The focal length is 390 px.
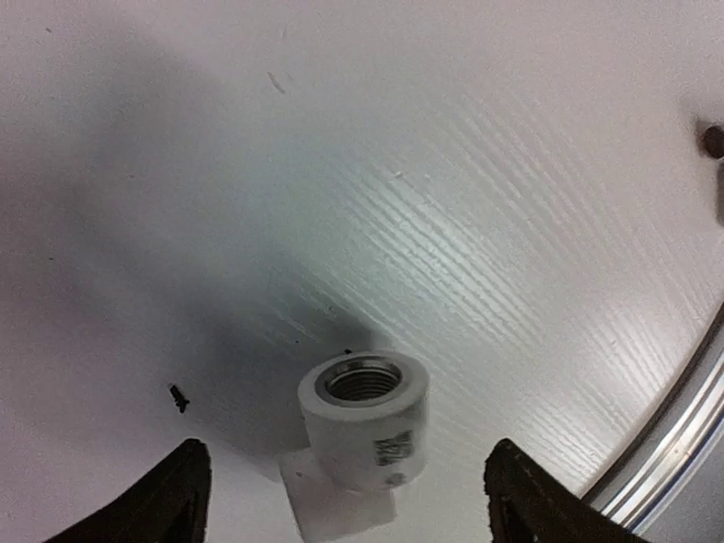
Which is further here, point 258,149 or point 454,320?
point 454,320

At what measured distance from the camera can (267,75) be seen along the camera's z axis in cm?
10.2

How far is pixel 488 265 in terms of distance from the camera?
12.5cm

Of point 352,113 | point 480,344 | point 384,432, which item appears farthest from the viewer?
point 480,344

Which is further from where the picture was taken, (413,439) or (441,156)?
(441,156)

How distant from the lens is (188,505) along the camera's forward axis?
7.1 centimetres

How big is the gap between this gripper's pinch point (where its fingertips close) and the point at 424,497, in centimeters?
7.9

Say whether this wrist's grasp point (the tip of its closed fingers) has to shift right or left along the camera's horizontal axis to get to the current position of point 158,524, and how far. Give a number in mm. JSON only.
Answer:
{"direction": "left", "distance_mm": 38}

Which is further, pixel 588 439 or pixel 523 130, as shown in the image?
pixel 588 439

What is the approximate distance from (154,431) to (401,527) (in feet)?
0.383

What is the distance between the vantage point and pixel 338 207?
0.374ft

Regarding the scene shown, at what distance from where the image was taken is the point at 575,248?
0.130m

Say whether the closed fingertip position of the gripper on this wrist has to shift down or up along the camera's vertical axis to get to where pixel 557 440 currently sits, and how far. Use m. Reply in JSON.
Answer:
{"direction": "down", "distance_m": 0.031}

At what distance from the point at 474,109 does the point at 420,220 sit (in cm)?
4.1

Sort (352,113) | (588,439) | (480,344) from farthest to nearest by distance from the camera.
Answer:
(588,439) > (480,344) > (352,113)

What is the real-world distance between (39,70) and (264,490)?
0.176 meters

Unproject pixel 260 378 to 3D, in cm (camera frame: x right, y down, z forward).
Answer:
(-3.0, 3.8, 12.2)

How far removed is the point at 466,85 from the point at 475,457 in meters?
0.145

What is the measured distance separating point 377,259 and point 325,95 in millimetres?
52

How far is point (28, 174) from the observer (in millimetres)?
95

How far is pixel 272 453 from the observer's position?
0.425ft

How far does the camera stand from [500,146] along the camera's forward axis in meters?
0.117

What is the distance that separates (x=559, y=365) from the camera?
14.1 cm

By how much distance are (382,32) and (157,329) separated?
0.118 m

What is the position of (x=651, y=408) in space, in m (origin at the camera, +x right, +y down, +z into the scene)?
(0.170, 0.082, 0.163)

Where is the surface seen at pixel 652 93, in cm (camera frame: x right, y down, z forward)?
(13.2, -7.5, 12.2)

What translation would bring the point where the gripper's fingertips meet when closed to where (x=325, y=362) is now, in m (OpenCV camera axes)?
(-0.009, -0.020, 0.030)
